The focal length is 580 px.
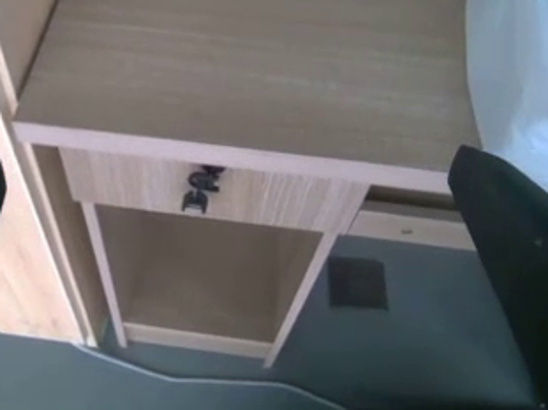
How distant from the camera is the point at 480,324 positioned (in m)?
1.183

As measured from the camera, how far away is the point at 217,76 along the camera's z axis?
0.494 metres

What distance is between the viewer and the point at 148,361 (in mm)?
1045

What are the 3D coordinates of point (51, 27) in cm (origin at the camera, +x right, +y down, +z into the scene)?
(-20.0, -16.2, 49.7)

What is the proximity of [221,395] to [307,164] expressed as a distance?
2.268ft

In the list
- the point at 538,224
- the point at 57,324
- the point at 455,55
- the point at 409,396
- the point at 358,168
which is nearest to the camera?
the point at 538,224

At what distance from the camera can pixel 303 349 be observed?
1103 mm

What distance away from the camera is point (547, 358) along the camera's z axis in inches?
4.27

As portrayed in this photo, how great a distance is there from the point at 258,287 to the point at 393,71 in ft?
1.841

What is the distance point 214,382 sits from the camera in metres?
1.047

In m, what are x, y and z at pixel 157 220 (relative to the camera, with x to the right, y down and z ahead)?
(-0.212, 0.030, 1.038)

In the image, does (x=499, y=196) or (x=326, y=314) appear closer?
(x=499, y=196)

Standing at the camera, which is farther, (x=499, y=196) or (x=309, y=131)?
(x=309, y=131)

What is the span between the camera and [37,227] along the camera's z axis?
0.607 meters

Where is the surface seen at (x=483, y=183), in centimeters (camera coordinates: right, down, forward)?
(4.2, -0.4, 12.7)

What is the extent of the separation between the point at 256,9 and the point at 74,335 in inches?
24.42

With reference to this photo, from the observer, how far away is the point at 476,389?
1116 mm

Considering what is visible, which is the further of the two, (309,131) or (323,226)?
(323,226)

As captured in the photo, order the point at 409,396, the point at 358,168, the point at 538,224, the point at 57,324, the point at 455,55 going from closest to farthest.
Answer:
the point at 538,224, the point at 358,168, the point at 455,55, the point at 57,324, the point at 409,396

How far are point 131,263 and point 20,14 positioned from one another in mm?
527

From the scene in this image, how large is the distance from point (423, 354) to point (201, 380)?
0.412 m

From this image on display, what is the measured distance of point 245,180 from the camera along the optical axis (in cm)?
51.2

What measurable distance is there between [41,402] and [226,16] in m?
0.776
